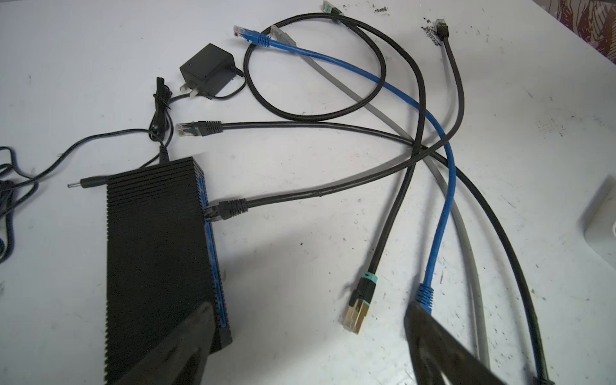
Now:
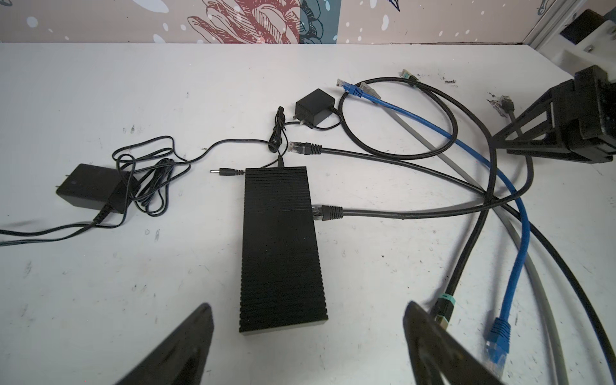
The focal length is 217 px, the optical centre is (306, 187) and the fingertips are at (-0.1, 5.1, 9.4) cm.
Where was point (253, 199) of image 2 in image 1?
[121, 217]
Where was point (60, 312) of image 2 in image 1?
out of view
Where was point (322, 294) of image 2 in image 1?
[220, 315]
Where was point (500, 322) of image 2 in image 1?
[422, 288]
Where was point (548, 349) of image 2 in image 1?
[470, 300]
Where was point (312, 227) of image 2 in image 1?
[203, 235]
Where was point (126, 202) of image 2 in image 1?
out of view
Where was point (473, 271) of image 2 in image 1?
[400, 236]
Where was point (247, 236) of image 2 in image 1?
[114, 268]
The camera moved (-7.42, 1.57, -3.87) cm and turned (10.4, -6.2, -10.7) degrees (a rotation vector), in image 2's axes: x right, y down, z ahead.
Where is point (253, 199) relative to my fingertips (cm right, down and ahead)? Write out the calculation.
In image 1: (121, 217)
Lens distortion: small
Corrected for the turn = (121, 217) rotated by (-10.4, 6.2, 10.7) degrees = (148, 223)
Parallax in x = 148 − 253 = -105 px
Pixels from centre = 148 − 306 = -158 px
Depth = (focal length × move right − pixels from centre × move ahead) / parallax = (217 × (-7.42) − (-158) × (-3.87)) / (-105) = (-1610.14 − 611.46) / (-105) = -2221.6 / (-105) = 21.2 cm
Right of the camera = (x − centre x) × depth / focal length = (253 − 306) × 21.2 / 217 = -5.2 cm
Down from the camera = (y − centre y) × depth / focal length = (199 − 187) × 21.2 / 217 = 1.2 cm
Offset = (right, down, depth) − fingertips = (-5.2, 1.2, 21.2) − (-0.1, 5.1, 9.4) = (-5.1, -3.9, 11.8) cm
Between the fingers? no
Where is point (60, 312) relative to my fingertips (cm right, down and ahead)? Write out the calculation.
In image 1: out of view, so can't triangulate
Depth by eye ≈ 17.0 cm
Right of the camera ≈ -19.4 cm
Down from the camera ≈ 9.2 cm
Offset = (right, down, depth) − fingertips = (-19.4, 9.2, 17.0) − (-0.1, 5.1, 9.4) = (-19.3, 4.1, 7.6) cm
Between the fingers? no
